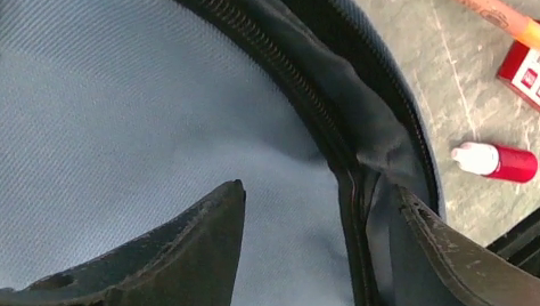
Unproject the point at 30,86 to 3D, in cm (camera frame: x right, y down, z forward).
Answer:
(-6.8, -1.9, 15.1)

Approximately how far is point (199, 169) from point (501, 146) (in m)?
0.180

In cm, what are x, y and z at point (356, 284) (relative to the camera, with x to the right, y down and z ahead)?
(3.6, 5.4, 20.1)

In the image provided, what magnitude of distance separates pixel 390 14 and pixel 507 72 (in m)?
0.081

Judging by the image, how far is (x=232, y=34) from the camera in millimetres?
140

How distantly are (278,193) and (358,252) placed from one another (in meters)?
0.041

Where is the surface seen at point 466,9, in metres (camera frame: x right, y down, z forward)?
(0.102, -0.074, 0.241)

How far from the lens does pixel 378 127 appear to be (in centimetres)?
15.3

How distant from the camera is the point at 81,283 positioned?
0.259 ft

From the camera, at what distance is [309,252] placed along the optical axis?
202mm

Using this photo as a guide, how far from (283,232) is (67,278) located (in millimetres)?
121

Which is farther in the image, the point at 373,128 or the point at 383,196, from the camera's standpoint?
the point at 383,196

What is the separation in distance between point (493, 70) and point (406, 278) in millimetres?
198

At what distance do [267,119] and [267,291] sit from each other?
70 millimetres

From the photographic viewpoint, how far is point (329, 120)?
0.170 meters

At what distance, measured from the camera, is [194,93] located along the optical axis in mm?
168

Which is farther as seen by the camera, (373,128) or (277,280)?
(277,280)

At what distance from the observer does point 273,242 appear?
0.647ft

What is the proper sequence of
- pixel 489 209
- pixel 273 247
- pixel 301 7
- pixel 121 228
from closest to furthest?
pixel 301 7 < pixel 121 228 < pixel 273 247 < pixel 489 209

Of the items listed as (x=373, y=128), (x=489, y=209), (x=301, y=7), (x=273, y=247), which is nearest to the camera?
(x=301, y=7)

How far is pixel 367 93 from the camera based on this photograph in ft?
0.465

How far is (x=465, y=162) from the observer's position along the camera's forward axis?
10.22 inches

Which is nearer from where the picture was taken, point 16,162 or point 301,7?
point 301,7
